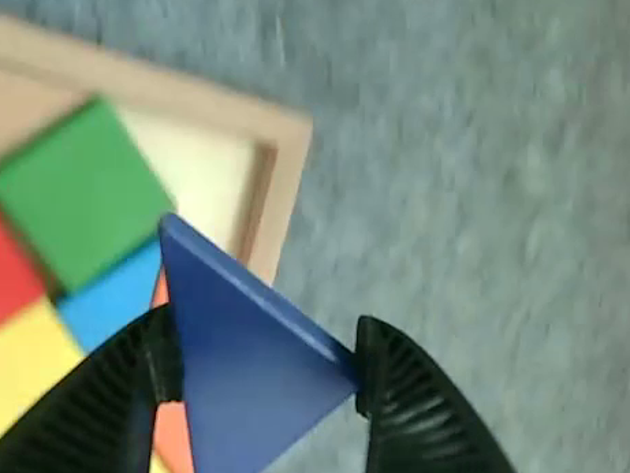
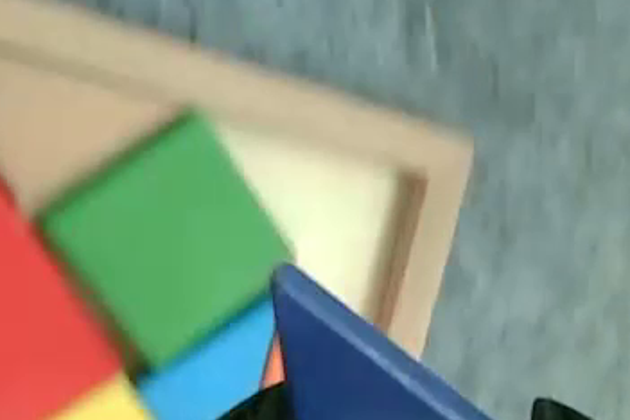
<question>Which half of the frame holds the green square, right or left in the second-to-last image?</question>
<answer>Left</answer>
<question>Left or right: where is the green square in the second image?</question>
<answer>Left</answer>
